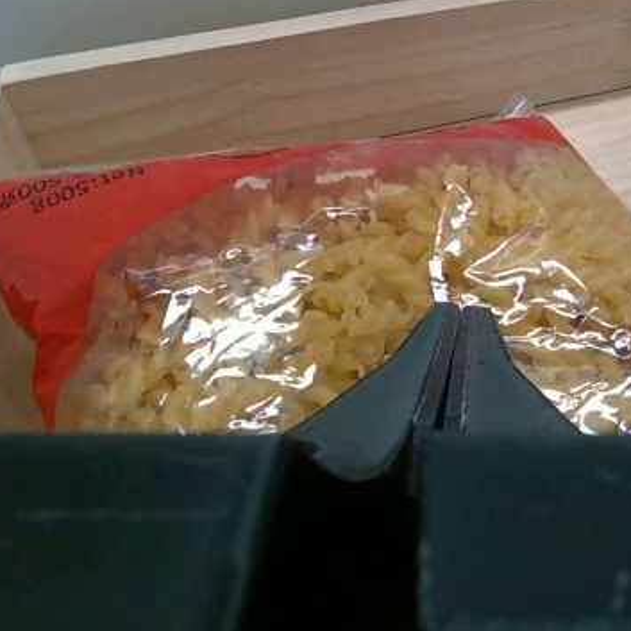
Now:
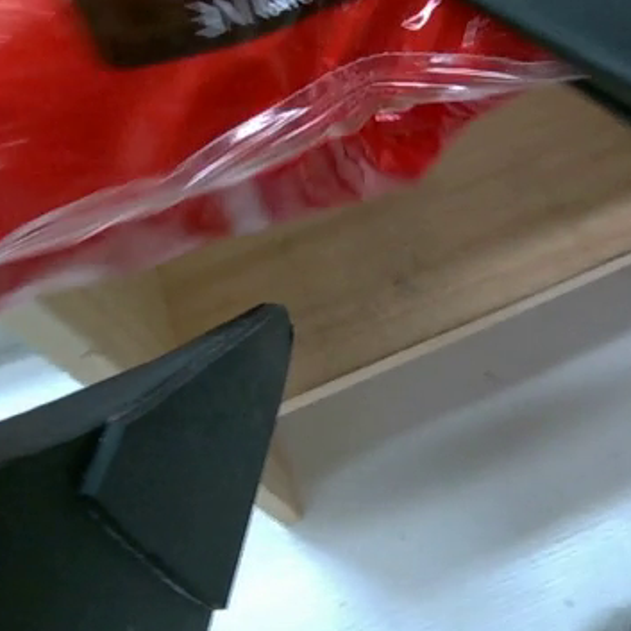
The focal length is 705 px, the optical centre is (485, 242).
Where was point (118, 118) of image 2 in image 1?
out of view
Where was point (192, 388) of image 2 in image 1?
on the gripper
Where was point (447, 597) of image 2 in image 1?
out of view
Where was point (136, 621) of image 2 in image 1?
on the gripper
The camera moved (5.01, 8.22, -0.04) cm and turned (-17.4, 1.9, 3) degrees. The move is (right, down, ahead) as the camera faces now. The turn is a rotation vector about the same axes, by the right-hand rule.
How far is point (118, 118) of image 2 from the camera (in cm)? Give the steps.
In image 1: out of view, so can't triangulate
Depth ≈ 10.7 cm
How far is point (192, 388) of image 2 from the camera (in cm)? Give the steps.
In image 1: it moves with the camera, so can't triangulate
Depth ≈ 10.2 cm
